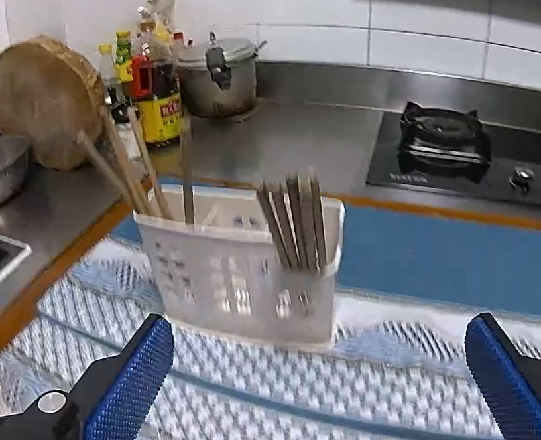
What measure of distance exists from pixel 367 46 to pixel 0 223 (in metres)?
1.006

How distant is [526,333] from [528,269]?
0.108 metres

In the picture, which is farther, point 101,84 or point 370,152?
point 370,152

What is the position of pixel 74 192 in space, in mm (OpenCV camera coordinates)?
(-404, -53, 771)

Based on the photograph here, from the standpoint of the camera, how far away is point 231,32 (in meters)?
1.144

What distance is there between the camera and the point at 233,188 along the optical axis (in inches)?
28.98

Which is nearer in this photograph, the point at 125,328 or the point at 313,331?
the point at 313,331

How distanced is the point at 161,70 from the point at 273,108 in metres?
0.375

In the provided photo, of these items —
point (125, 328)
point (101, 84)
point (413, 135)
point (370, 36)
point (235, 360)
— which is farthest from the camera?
point (370, 36)

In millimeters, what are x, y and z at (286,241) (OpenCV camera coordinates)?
(12, 17, 310)

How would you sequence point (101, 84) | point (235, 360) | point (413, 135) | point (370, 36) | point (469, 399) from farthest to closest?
point (370, 36) → point (413, 135) → point (101, 84) → point (235, 360) → point (469, 399)

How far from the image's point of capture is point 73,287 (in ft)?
1.651

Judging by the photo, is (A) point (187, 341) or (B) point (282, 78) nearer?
(A) point (187, 341)

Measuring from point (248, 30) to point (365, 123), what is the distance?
1.497 feet

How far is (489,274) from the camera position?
1.517ft

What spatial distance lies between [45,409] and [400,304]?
431 millimetres

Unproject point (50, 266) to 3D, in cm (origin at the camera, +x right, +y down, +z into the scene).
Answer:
(-34.0, 7.2, 56.3)

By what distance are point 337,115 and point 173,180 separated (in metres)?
0.539

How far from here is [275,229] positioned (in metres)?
0.293

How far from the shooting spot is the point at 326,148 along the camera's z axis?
0.881 m

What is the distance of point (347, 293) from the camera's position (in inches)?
18.74

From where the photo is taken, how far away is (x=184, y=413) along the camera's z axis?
35.3 centimetres

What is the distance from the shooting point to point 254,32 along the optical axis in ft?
3.676
